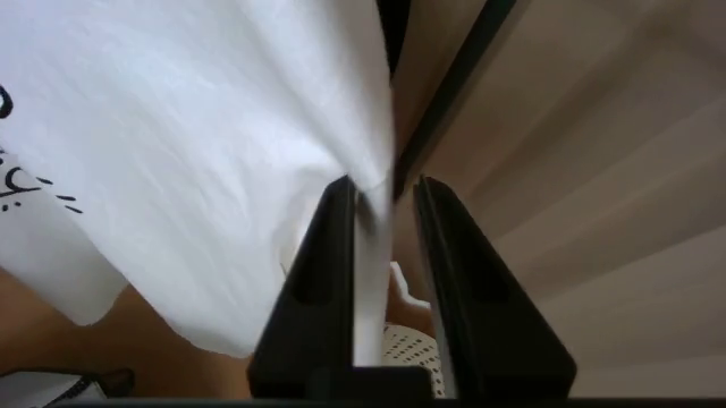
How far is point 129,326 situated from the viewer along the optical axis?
0.98m

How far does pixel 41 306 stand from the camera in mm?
950

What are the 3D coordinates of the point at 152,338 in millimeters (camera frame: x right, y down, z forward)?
(-578, 365, 987)

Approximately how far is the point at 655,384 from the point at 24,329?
1.47 m

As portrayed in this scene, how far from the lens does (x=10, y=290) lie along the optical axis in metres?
0.95

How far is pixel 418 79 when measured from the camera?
2.319ft

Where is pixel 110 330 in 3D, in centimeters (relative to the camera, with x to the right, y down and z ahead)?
(-68.4, 33.8, 96.9)

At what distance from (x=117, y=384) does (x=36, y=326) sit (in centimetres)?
37.5

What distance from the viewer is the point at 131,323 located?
3.244ft

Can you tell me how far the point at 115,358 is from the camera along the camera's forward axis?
942 mm

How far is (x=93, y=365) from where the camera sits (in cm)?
92.3

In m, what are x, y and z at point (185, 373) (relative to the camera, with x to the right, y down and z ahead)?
(-0.479, 0.454, 0.970)

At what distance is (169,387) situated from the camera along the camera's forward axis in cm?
94.6

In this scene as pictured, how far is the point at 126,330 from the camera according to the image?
0.98 metres
